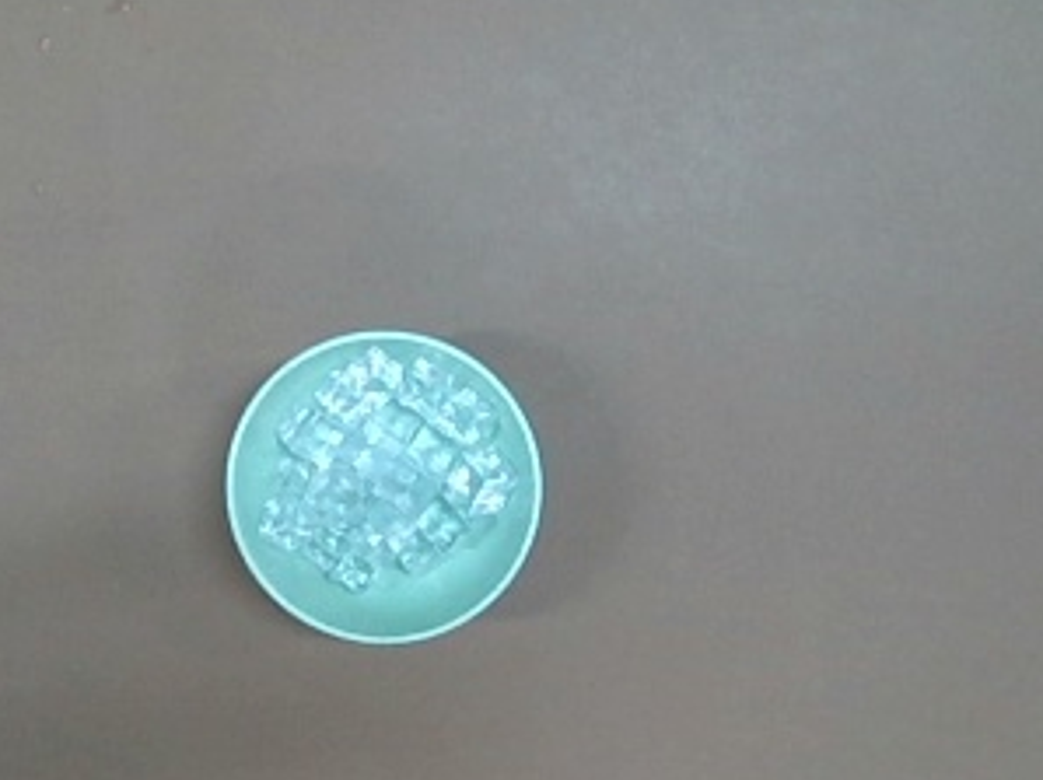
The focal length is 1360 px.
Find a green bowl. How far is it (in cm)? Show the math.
Position in the image: (407, 603)
Endpoints: (225, 486), (540, 486)
Apparent size = 540 - 225 = 315 px
Actual size: about 13.6 cm
Depth = focal length * actual size / apparent size = 1360 * 13.6 / 315 = 58.7 cm
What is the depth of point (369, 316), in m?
0.618
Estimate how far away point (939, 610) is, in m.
0.635
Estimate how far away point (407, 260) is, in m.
0.614
